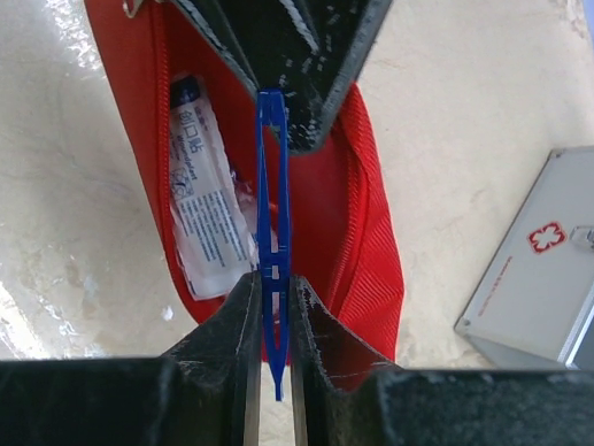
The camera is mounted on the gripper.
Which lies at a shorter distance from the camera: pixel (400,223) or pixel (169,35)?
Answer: pixel (169,35)
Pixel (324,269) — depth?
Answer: about 16.4 cm
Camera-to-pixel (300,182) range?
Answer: about 16.2 cm
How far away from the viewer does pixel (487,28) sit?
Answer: about 47.9 cm
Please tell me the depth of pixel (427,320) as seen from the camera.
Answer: about 46.0 cm
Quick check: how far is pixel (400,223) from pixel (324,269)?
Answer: about 28.7 cm
